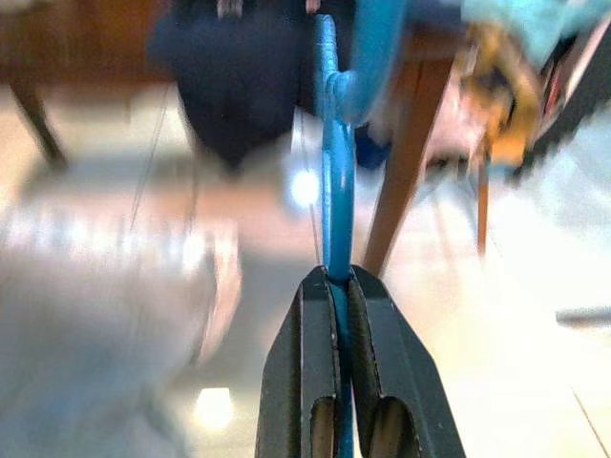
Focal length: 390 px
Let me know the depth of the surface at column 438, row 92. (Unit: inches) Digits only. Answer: 18.6
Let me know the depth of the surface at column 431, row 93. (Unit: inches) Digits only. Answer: 18.5
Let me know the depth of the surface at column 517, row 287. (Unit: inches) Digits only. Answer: 40.5
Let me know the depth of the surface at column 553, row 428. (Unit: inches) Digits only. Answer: 31.7
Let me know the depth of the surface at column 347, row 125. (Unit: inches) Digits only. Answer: 3.5
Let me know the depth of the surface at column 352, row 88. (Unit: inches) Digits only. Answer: 3.1
